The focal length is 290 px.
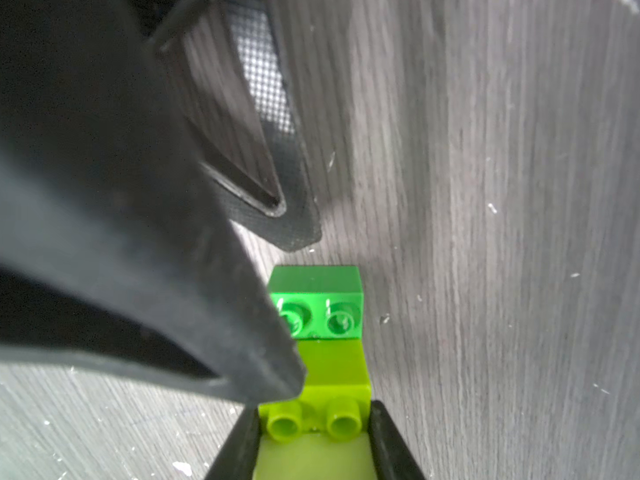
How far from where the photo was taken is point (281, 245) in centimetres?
9.3

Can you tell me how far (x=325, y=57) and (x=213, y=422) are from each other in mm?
149

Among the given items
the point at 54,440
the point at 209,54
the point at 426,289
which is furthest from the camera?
the point at 54,440

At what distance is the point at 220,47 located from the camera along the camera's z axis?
0.086 metres

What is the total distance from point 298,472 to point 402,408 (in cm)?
7.3

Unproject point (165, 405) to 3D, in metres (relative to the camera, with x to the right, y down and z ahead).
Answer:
(-0.071, 0.071, 0.136)

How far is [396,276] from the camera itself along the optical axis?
0.356 ft

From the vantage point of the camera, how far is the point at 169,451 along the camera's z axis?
0.482 feet

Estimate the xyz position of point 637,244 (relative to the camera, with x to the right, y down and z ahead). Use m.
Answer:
(0.111, 0.001, 0.100)

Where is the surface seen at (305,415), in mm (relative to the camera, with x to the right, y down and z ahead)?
(-4, 46, 82)

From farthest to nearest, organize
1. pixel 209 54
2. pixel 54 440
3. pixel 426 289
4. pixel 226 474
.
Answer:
pixel 54 440 > pixel 426 289 > pixel 209 54 > pixel 226 474

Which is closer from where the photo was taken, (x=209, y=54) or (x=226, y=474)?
(x=226, y=474)

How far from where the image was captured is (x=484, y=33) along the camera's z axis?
82 millimetres

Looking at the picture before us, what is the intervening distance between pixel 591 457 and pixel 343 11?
206 mm

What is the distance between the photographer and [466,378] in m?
0.123

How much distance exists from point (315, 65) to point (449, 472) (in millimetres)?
179

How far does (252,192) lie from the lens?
0.092m

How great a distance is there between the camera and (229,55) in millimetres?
87

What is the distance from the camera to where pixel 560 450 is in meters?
0.135

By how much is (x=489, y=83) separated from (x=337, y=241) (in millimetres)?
64

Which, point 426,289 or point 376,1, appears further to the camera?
point 426,289

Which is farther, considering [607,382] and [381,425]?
[607,382]

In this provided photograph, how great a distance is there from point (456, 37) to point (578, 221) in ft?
0.230
